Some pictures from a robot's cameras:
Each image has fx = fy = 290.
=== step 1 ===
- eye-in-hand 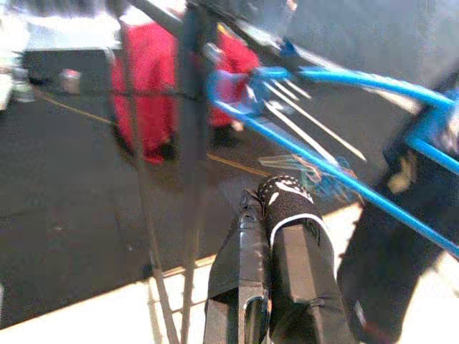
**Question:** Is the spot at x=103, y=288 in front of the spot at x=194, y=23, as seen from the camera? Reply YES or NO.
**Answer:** NO

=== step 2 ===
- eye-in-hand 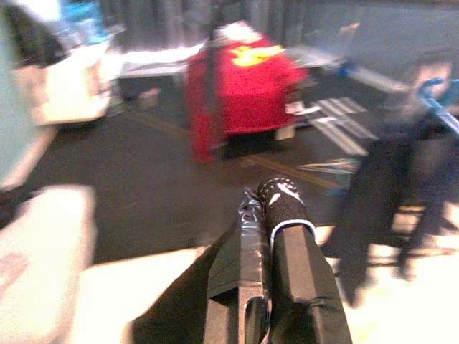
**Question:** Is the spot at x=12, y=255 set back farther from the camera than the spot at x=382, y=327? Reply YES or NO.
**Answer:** NO

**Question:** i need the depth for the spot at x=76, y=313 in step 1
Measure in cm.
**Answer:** 80.6

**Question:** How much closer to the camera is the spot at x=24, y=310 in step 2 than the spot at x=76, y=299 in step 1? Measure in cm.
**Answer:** 28.3

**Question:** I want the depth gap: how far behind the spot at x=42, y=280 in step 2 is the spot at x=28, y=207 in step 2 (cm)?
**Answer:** 18.0

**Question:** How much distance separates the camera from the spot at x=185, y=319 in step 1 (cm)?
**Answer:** 54.8

